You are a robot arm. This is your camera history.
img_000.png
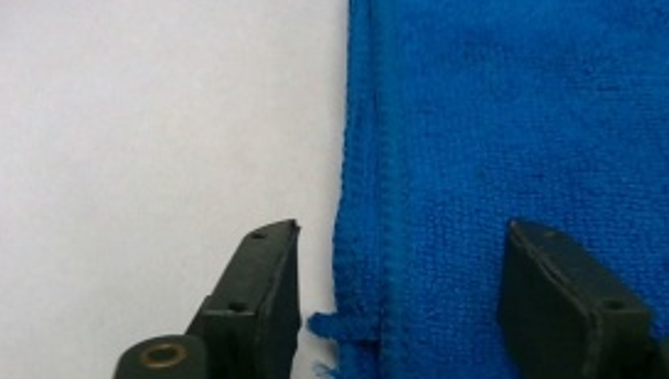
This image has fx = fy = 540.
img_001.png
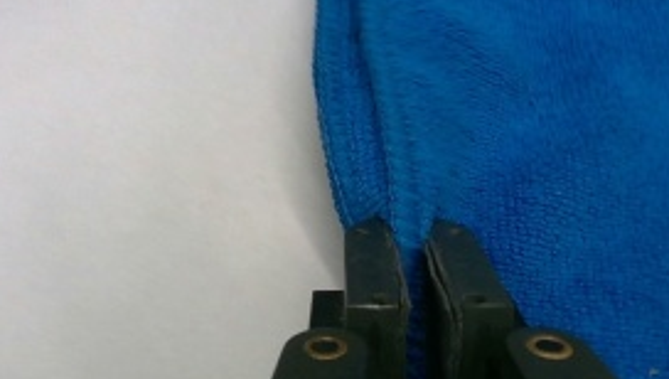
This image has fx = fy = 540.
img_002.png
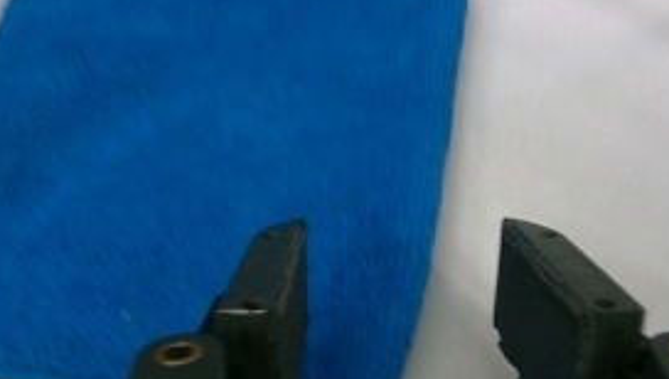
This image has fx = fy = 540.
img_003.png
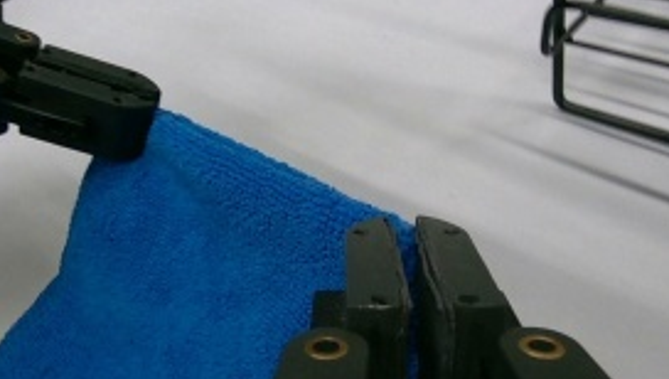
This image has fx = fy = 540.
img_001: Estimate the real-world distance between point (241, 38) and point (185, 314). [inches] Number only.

3.7

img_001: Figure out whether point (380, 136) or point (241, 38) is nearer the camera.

point (380, 136)

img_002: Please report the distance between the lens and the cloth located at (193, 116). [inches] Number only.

7.1

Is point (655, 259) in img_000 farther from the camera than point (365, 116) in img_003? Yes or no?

No.

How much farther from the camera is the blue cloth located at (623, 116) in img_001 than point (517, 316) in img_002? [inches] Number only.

1.6

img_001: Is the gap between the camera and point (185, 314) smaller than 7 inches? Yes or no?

Yes.

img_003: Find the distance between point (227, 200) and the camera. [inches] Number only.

6.9

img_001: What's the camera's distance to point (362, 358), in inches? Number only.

2.7

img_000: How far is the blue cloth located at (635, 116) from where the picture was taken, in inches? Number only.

5.1

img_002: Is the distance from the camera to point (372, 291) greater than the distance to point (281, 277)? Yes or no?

Yes.

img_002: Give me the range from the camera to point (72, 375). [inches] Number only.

5.0

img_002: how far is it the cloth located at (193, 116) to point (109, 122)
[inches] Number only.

1.2

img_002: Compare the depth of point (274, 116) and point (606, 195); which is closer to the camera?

point (606, 195)

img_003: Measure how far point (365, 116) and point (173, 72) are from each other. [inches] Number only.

5.4

